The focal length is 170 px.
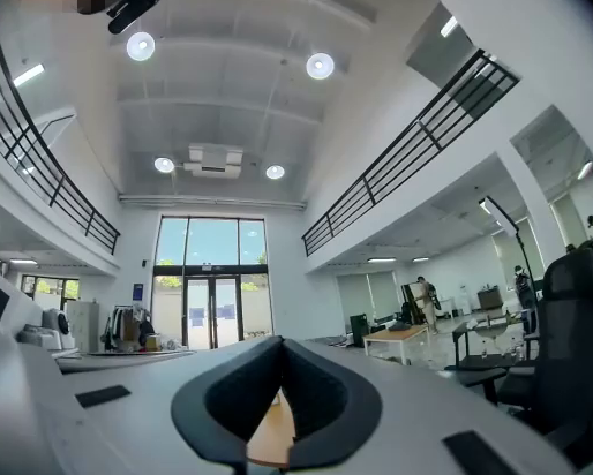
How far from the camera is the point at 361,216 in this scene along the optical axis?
3.295m

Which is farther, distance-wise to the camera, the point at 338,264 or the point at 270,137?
the point at 338,264

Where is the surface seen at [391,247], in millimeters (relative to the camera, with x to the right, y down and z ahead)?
(2685, 244, 4596)

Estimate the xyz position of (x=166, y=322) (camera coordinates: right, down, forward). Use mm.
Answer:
(-3422, 2204, 3563)

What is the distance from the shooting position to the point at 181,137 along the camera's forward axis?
3.875m

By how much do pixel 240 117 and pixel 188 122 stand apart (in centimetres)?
136.3

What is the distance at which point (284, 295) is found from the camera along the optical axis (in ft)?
16.171

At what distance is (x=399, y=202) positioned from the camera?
2.520 m

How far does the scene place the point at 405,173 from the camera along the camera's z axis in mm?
2624

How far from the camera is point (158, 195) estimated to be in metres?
4.178

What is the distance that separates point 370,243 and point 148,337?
5.619 metres

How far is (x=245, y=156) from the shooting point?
16.318 feet

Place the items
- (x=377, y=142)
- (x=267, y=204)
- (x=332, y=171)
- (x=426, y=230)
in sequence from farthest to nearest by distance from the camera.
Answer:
(x=267, y=204) → (x=332, y=171) → (x=426, y=230) → (x=377, y=142)

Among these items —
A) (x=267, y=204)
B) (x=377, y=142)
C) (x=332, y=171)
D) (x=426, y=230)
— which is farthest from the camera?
(x=267, y=204)

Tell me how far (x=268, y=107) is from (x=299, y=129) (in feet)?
3.614

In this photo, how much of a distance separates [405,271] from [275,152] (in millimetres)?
6543

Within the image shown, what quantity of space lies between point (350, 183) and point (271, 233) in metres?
2.888

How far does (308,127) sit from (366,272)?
5442mm

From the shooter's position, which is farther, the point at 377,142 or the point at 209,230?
the point at 209,230

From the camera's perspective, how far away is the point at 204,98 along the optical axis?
323.7 centimetres

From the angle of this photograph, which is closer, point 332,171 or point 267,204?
point 332,171

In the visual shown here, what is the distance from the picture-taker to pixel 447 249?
5.136 m

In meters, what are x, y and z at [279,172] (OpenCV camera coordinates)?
(-0.447, -1.804, 4.658)
